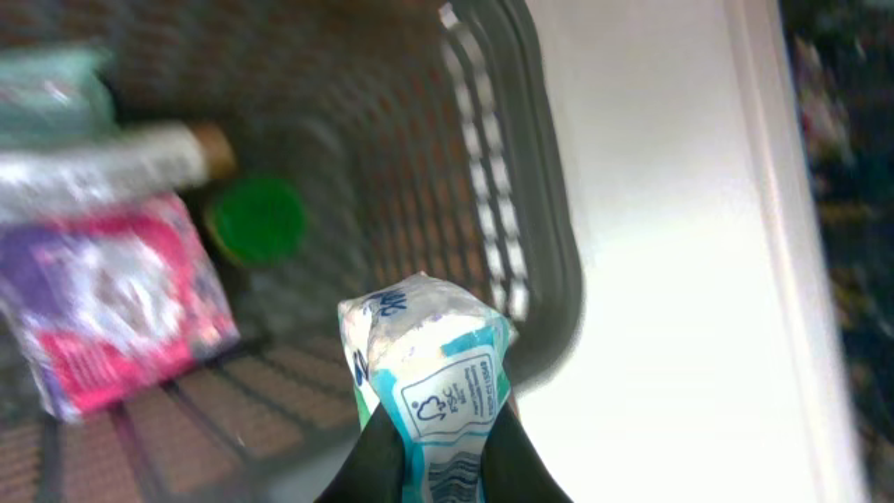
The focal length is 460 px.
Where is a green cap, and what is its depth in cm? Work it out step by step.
Location: (254, 220)
Edges: (210, 238), (300, 202)
Span in pixels = √((300 - 210)² + (238 - 202)²) = 97 px
Real span ≈ 7.5 cm
Depth = focal length × real span / span in pixels = 460 × 7.5 / 97 = 35.6 cm
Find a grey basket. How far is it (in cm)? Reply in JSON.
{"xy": [538, 210], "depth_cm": 35.4}
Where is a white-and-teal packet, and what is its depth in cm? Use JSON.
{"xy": [426, 351], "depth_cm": 7.4}
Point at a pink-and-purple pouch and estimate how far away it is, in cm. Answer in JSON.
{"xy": [119, 299], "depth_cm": 31.2}
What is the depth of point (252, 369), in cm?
37.6
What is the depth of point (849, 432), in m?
0.435
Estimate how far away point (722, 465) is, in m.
0.499
